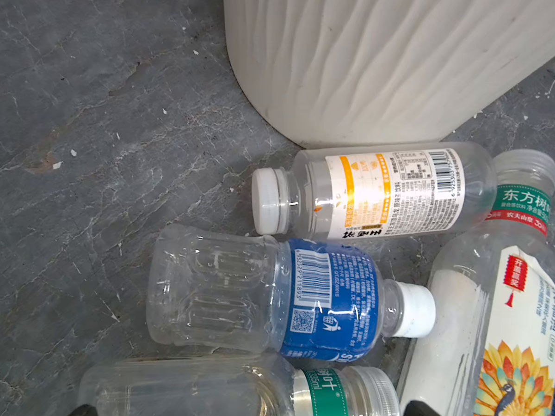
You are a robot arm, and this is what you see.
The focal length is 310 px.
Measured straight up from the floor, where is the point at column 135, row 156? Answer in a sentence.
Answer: The point at column 135, row 156 is 0 mm above the floor.
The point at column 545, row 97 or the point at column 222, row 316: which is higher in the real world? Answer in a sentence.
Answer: The one that's higher is the point at column 222, row 316.
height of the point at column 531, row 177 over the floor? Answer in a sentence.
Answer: The point at column 531, row 177 is 48 mm above the floor.
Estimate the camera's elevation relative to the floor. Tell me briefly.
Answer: The camera is 217 mm above the floor.
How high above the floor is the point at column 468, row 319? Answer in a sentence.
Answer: Relative to the floor, the height of the point at column 468, row 319 is 55 mm.
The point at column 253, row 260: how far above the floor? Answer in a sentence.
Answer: Relative to the floor, the height of the point at column 253, row 260 is 59 mm.
